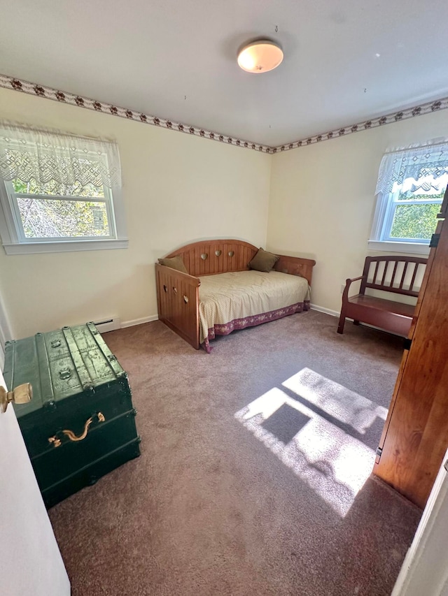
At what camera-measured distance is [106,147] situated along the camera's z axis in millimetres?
2504

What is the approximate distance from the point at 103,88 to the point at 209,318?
2299 mm

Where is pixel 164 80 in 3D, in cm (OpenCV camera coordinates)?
(-49, -180, 202)

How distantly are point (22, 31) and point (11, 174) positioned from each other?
1015mm

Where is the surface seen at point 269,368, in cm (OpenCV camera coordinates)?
(42, 66, 228)

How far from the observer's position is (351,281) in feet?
9.05

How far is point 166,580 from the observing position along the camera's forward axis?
37.1 inches

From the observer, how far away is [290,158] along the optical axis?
3.70 metres

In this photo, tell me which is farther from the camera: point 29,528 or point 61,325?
point 61,325

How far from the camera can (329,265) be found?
3465mm

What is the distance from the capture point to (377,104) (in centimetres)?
243

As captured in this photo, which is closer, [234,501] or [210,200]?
[234,501]

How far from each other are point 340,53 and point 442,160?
1.52 m

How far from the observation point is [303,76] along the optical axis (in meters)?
1.95

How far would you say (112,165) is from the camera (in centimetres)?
256

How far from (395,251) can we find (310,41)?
2.18 metres

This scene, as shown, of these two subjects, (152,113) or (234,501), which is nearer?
(234,501)

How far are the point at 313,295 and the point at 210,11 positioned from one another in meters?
3.18

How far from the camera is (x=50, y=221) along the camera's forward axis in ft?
7.97

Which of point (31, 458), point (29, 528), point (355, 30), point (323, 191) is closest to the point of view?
point (29, 528)

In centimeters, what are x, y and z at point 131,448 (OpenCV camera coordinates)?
(-52, 86, 140)

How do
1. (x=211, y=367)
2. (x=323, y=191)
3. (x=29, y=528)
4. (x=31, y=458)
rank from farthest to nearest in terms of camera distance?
(x=323, y=191)
(x=211, y=367)
(x=31, y=458)
(x=29, y=528)

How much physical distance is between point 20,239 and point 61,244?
1.07 ft
